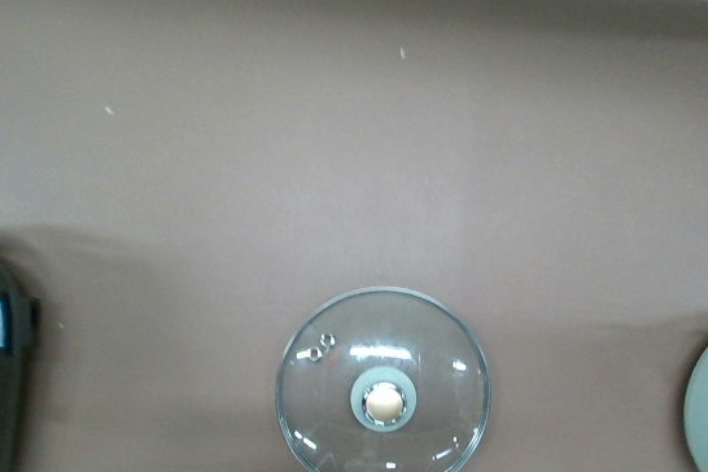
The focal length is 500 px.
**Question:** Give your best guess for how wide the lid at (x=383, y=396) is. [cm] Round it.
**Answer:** 24 centimeters

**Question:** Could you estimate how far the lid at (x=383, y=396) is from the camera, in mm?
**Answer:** 556 millimeters

